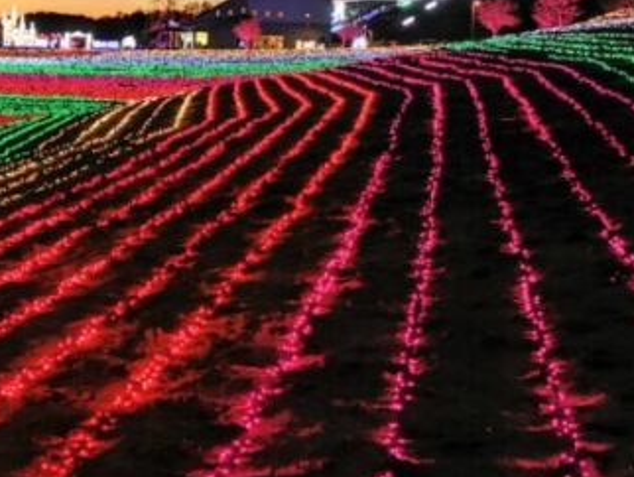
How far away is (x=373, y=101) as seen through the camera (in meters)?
21.3

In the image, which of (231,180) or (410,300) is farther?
(231,180)

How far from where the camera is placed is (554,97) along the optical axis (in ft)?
58.7

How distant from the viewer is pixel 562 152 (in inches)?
532

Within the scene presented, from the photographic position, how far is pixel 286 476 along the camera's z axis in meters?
5.94

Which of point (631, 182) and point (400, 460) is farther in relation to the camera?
point (631, 182)

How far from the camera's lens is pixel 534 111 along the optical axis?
16.9 meters

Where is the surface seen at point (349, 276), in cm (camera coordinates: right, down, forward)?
(27, 31, 949)

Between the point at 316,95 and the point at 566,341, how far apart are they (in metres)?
17.8

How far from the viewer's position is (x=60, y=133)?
24791mm

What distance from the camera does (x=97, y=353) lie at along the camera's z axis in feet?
26.7

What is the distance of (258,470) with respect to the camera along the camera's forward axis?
6026mm

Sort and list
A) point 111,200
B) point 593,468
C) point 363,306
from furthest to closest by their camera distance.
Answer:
point 111,200, point 363,306, point 593,468

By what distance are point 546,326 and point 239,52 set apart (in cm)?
5915

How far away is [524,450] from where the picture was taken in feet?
19.6

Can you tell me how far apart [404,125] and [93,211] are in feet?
18.6

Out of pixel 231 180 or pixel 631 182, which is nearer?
pixel 631 182

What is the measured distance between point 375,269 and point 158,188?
558 centimetres

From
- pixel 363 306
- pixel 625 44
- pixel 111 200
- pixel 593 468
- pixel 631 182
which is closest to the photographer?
pixel 593 468

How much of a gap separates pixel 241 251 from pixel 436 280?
2273mm

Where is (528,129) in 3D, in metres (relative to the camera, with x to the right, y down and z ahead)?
(2.85, -1.47, 15.47)

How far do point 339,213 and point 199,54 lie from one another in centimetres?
5282

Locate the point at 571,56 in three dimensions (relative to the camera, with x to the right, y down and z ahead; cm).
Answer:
(531, -378, 2378)
